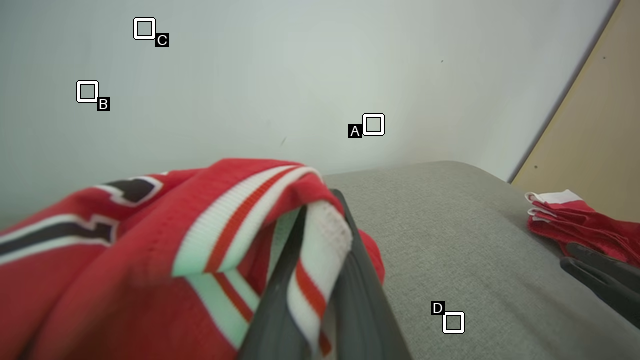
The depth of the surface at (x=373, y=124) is 0.552 metres.
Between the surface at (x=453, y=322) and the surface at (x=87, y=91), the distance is 0.449 metres.
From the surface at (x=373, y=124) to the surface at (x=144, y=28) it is 0.433 metres.
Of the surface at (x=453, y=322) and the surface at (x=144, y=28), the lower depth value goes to the surface at (x=453, y=322).
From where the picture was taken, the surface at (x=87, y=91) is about 0.284 metres away.
